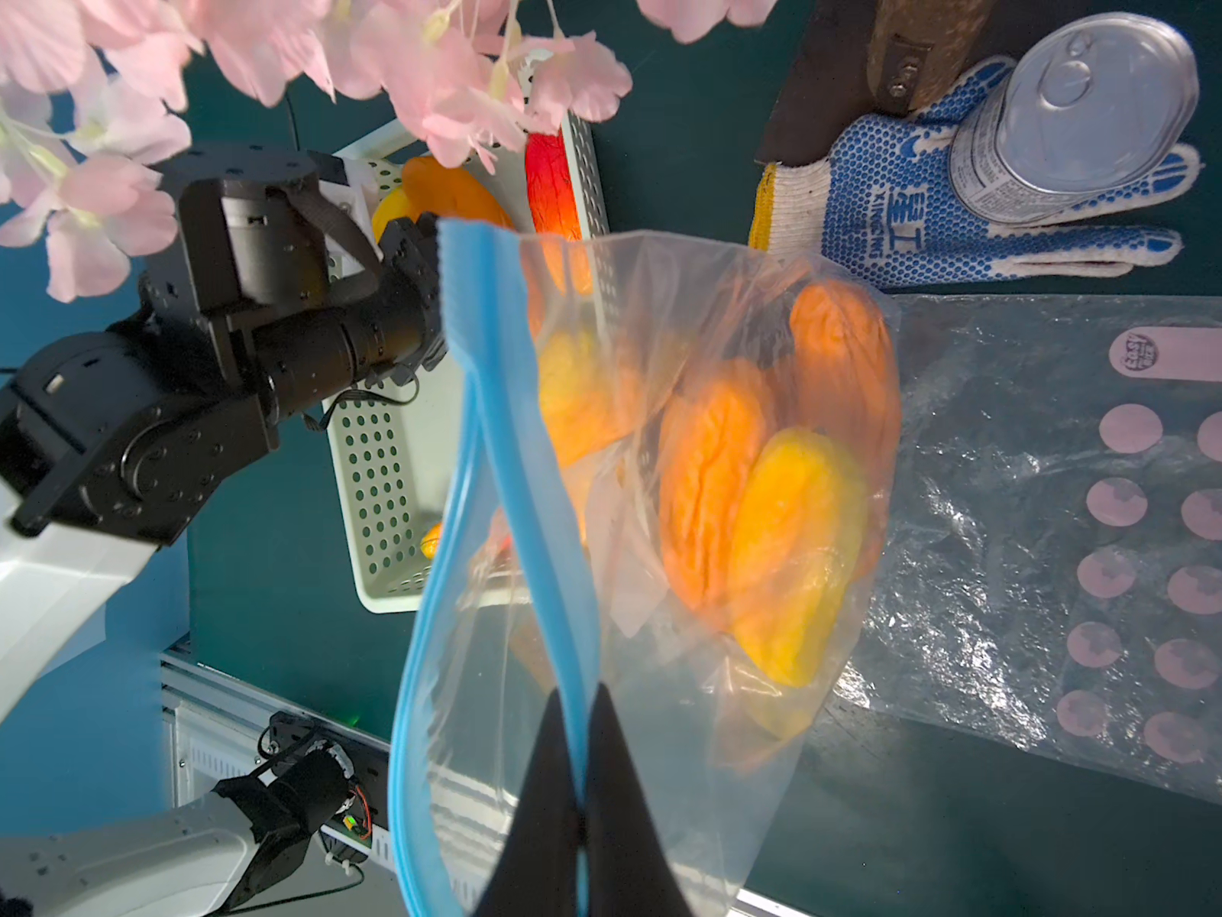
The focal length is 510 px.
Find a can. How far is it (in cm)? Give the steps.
Location: (1088, 112)
Opposite edges: (1040, 41), (1102, 192)
Span in pixels = √((1102 − 1040)² + (192 − 41)²) = 163 px
Real span ≈ 7.2 cm
Distance = focal length × real span / span in pixels = 510 × 7.2 / 163 = 22.5 cm
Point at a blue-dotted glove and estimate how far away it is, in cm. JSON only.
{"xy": [869, 205], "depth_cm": 32.5}
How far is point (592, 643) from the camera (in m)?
0.084
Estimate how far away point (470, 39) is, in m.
0.154
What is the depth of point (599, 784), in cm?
7.2
